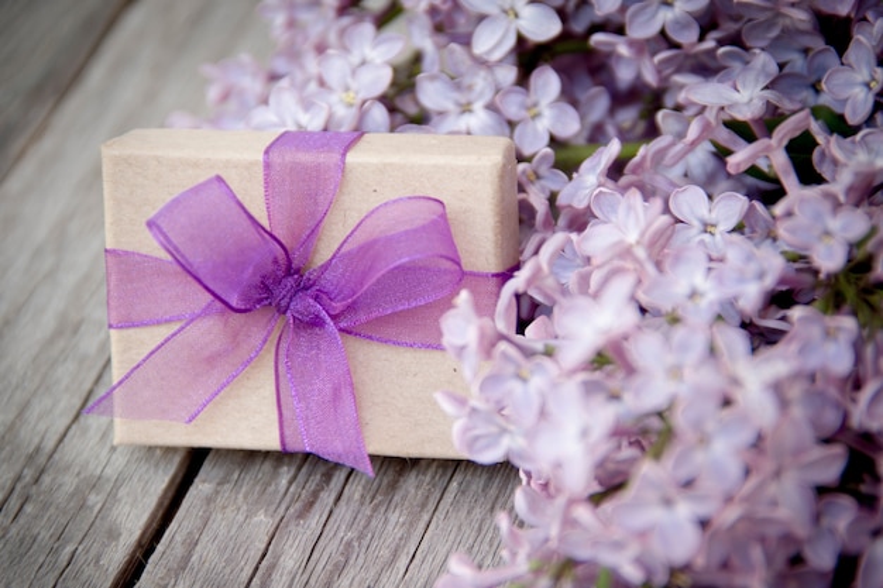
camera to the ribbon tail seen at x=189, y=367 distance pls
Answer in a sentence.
The ribbon tail seen at x=189, y=367 sits 11.5 in from the camera.
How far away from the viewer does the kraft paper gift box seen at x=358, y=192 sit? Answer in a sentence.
From where the picture was taken, the kraft paper gift box seen at x=358, y=192 is about 11.2 in away.
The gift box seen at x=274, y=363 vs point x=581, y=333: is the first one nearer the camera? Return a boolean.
false
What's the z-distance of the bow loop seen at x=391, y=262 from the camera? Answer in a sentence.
The distance between the lens and the bow loop seen at x=391, y=262 is 10.8 in.
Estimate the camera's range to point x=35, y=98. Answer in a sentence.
The distance from the camera to point x=35, y=98 is 15.3 in.
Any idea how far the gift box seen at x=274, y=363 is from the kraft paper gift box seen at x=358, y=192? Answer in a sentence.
The straight-line distance between the gift box seen at x=274, y=363 and the kraft paper gift box seen at x=358, y=192 is 1.6 in.
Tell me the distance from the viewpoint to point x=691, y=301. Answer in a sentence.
Point x=691, y=301 has a depth from the camera of 9.3 in.
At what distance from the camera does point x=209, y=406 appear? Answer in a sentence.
The camera's distance to point x=209, y=406 comes out to 11.7 in.
